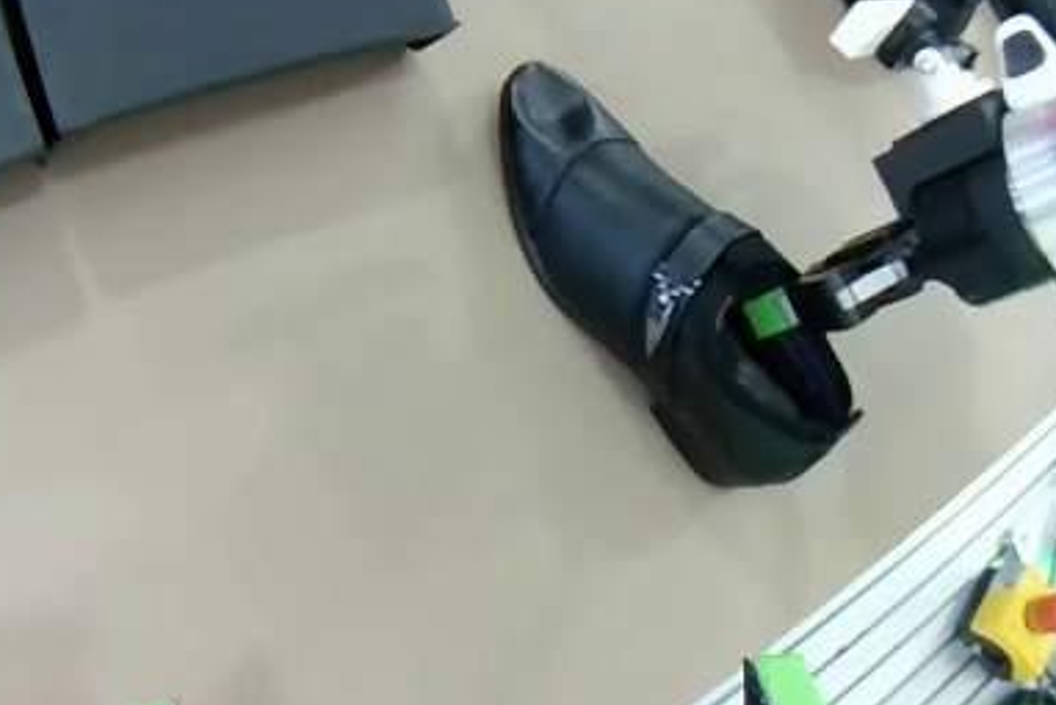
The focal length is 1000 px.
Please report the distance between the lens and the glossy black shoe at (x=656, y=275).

About 50.1 cm from the camera.

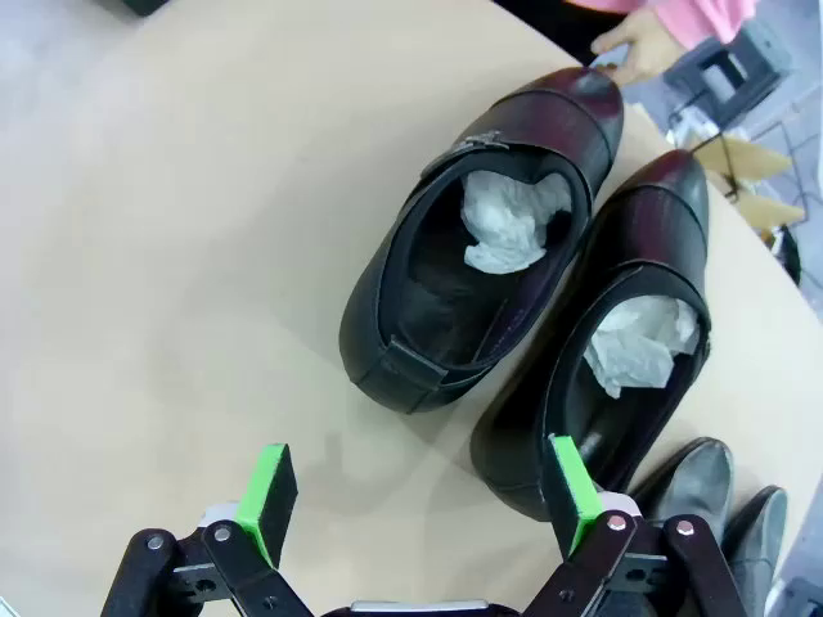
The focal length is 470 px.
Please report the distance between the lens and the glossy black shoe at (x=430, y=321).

About 23.2 cm from the camera.

